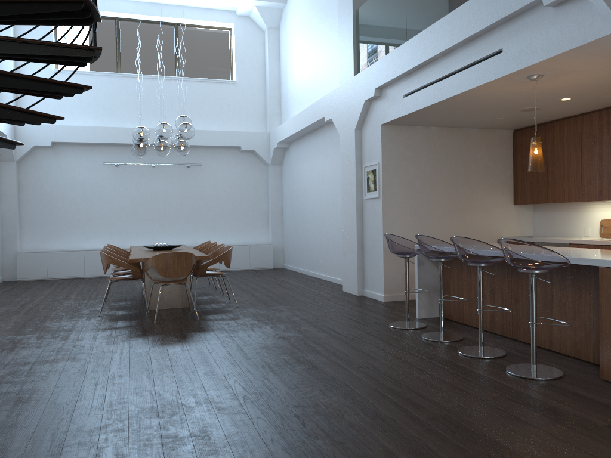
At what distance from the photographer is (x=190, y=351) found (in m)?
4.82

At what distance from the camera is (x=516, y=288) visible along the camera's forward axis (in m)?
4.98

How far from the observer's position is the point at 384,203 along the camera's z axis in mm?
7478

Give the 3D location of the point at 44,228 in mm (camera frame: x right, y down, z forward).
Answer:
(-5790, -7, 11736)

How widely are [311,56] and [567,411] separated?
29.7 feet

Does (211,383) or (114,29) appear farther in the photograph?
(114,29)

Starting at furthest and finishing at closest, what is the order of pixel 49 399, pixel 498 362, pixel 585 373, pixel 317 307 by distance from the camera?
1. pixel 317 307
2. pixel 498 362
3. pixel 585 373
4. pixel 49 399

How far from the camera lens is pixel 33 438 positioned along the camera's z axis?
2.92 m

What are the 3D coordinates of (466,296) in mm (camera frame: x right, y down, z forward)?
(1741, 727, 5728)

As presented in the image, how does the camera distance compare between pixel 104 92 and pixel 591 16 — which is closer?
pixel 591 16

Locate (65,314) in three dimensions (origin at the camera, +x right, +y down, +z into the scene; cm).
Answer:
(-315, 112, 694)

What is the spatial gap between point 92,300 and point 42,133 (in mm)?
5177

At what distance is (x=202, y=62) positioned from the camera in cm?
1312

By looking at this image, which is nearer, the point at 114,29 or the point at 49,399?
the point at 49,399

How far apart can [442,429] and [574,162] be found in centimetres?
534

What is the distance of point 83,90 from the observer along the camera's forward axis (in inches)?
158

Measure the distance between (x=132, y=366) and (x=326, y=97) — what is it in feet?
20.3

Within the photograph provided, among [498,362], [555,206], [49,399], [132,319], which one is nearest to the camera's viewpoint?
[49,399]

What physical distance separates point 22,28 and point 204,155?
4.72 metres

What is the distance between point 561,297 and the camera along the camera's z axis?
4457 millimetres

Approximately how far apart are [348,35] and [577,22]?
14.9 feet

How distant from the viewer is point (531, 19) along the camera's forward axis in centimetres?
463

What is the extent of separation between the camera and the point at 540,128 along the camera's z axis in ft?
24.9
